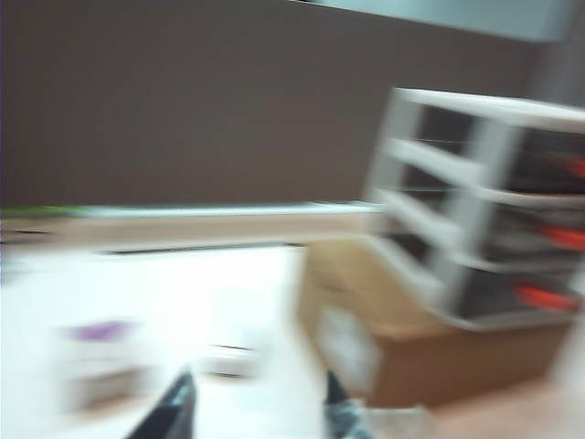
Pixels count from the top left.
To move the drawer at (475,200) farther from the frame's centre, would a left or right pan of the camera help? Left.
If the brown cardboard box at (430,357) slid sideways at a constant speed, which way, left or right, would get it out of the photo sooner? Right.
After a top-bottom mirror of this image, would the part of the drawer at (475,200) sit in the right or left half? Right.
